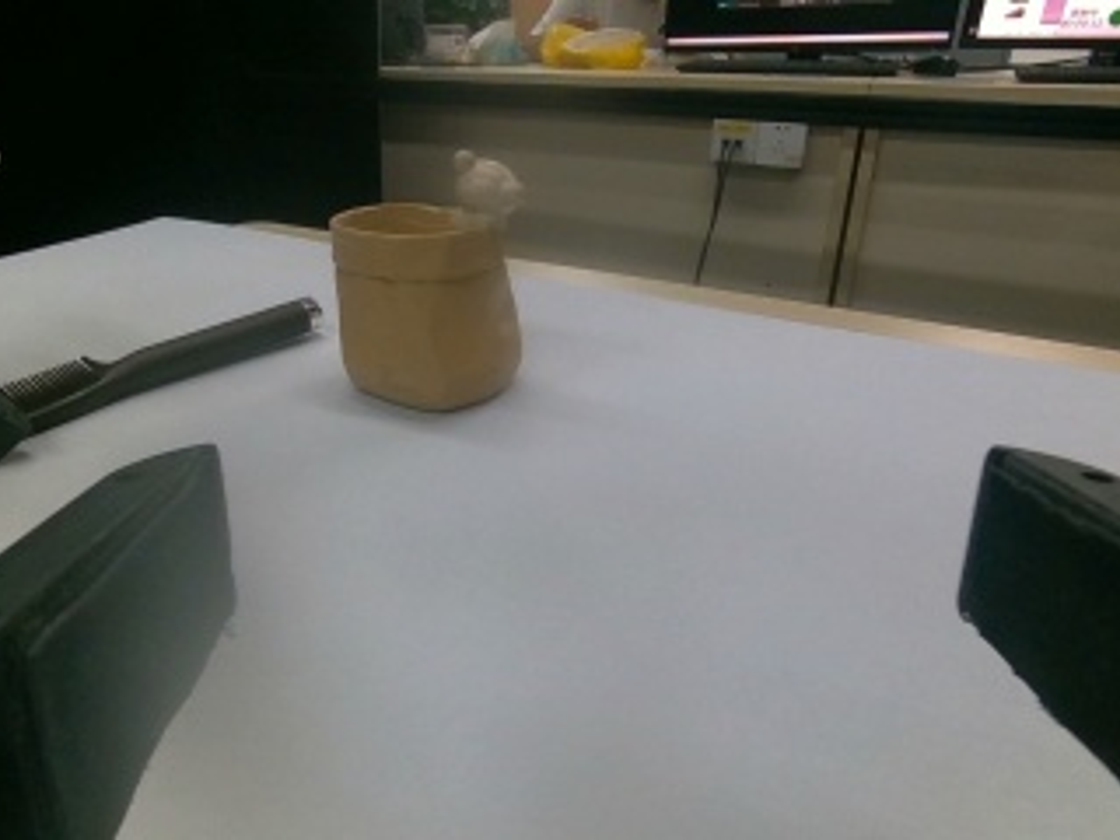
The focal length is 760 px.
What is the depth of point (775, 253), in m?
1.492
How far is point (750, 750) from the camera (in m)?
0.180
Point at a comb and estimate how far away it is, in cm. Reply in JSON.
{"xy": [162, 358], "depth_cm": 36.5}
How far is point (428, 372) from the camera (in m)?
0.327
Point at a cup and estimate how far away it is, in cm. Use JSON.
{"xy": [428, 306], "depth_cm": 31.7}
